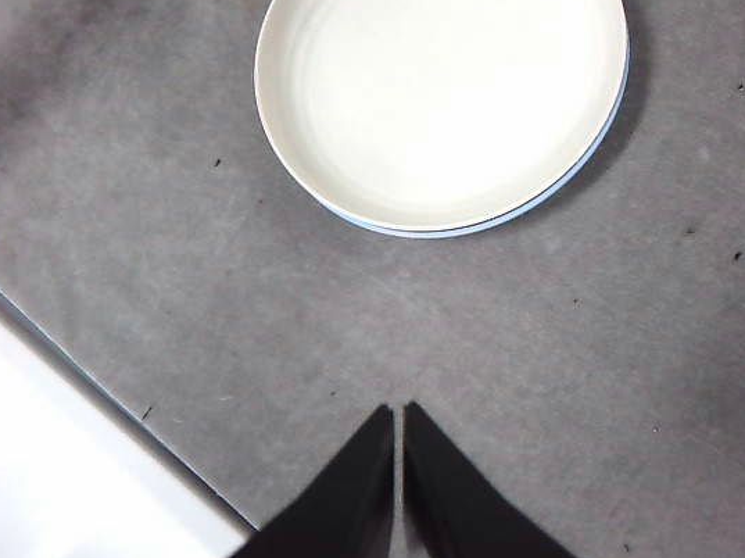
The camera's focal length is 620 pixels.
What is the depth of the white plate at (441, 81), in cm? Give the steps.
Physical span ~ 20.2 cm
Edges: (255, 89), (622, 89)
Span in pixels = 622 - 255 = 367 px
Distance from the camera = focal length * physical span / span in pixels = 620 * 20.2 / 367 = 34.1 cm
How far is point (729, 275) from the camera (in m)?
0.303
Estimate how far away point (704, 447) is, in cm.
28.9
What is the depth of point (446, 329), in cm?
33.3
